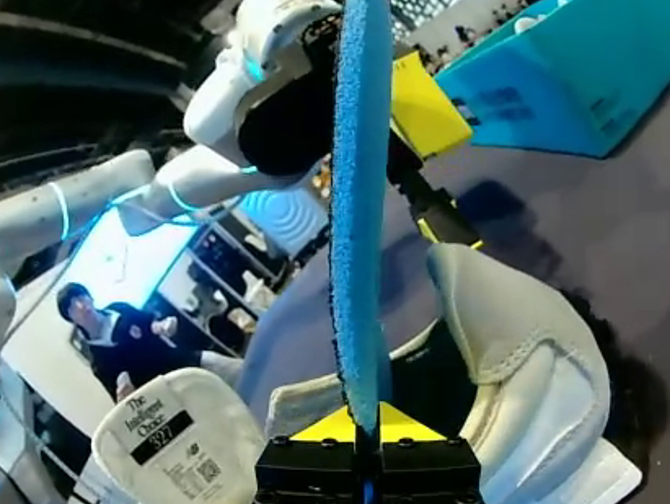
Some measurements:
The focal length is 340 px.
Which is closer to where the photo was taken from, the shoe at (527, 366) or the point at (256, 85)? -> The shoe at (527, 366).
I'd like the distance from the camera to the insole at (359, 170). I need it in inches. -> 2.8 inches.
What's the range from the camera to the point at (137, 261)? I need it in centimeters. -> 198.6 centimeters.
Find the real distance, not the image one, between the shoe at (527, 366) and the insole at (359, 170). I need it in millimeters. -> 71 millimeters.
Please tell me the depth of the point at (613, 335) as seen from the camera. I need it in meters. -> 0.137 meters.
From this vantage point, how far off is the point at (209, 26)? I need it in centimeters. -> 501.5 centimeters.
